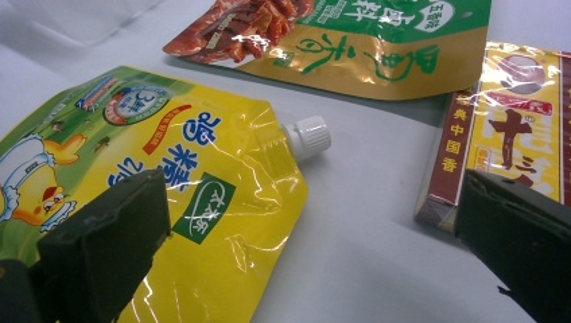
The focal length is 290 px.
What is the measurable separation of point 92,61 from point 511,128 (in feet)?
1.019

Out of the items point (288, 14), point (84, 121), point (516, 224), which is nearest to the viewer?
point (516, 224)

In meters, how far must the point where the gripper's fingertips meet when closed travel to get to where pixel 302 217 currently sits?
0.046

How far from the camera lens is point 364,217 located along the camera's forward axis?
14.8 cm

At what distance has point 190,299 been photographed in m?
0.123

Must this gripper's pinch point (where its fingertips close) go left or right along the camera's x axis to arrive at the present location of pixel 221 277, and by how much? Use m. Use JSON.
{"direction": "left", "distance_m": 0.036}

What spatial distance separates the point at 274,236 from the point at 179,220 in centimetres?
4.7

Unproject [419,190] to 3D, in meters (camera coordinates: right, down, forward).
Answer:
(0.071, 0.015, 0.153)

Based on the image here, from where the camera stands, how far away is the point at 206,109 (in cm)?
17.5

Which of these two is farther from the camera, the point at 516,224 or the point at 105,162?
the point at 105,162

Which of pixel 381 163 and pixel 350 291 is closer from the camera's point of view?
pixel 350 291

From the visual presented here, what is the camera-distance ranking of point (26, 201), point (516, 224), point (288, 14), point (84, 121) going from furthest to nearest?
point (288, 14) → point (84, 121) → point (26, 201) → point (516, 224)

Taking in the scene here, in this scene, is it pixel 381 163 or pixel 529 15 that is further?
pixel 529 15

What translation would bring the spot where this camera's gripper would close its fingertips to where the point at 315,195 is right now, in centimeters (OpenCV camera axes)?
(0.8, 1.2, 4.6)

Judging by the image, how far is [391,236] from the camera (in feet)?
0.464

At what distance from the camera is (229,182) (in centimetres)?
14.5

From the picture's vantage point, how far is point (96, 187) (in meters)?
0.150

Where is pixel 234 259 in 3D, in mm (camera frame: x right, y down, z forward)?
(-22, 43, 129)

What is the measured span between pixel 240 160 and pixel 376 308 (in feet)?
0.301

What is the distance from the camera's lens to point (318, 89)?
202 millimetres

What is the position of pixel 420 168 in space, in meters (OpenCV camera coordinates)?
(0.074, 0.004, 0.160)

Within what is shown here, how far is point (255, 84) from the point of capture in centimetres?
21.3

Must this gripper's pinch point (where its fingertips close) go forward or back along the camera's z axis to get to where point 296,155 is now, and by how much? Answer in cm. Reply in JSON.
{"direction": "forward", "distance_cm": 3.9}

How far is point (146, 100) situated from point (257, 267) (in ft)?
0.409

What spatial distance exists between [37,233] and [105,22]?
20.8 centimetres

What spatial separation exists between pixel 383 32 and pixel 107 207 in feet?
0.702

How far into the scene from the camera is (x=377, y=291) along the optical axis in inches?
5.06
